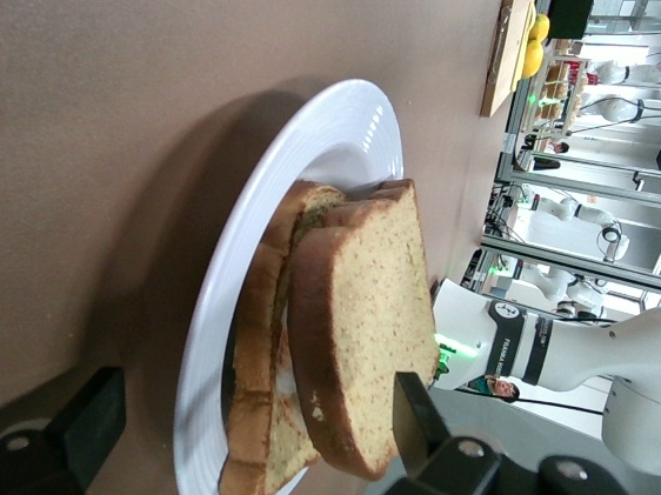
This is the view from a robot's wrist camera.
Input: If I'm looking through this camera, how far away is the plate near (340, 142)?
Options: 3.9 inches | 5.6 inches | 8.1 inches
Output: 8.1 inches
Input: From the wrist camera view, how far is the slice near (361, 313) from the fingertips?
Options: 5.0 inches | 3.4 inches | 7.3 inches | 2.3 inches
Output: 2.3 inches
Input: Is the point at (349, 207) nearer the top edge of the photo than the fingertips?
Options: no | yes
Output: yes
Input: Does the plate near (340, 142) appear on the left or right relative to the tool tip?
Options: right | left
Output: right
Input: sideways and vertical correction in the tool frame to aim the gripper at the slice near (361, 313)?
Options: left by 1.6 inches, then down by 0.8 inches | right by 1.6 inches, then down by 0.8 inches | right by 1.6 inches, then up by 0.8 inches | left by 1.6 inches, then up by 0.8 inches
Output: right by 1.6 inches, then up by 0.8 inches
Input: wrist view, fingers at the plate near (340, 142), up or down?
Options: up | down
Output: up
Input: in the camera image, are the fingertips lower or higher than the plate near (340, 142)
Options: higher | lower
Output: lower
